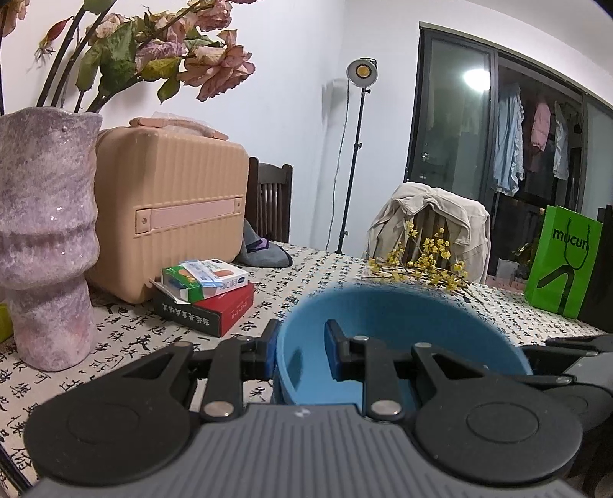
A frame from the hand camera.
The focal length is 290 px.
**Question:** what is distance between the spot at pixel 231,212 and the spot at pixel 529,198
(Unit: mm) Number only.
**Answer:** 3767

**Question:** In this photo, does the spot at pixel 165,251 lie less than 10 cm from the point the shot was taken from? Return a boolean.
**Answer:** false

